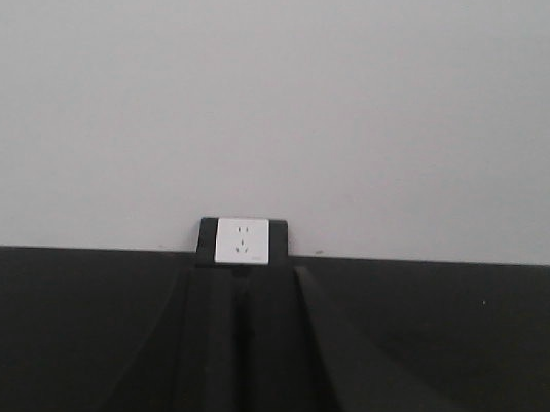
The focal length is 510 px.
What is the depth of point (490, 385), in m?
0.577
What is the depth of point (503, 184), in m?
0.825
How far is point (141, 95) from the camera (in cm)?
81.9
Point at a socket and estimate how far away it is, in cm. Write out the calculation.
Pixel: (242, 237)
Endpoints: (216, 240), (269, 241)
Size in the image = √((269 − 216)² + (241 − 240)²) = 53 px
Physical size ≈ 8.5 cm
Distance = focal length × physical size ÷ size in the image = 510 × 8.5 ÷ 53 = 81.8 cm
